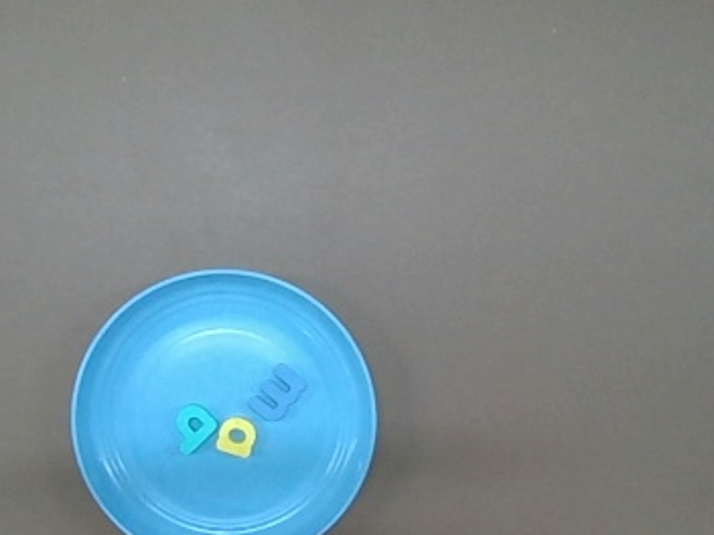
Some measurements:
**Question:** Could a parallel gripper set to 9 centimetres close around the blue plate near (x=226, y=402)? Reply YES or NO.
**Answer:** NO

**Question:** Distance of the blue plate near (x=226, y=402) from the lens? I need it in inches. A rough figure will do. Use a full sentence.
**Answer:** Relative to the camera, the blue plate near (x=226, y=402) sits at a depth of 21 inches.

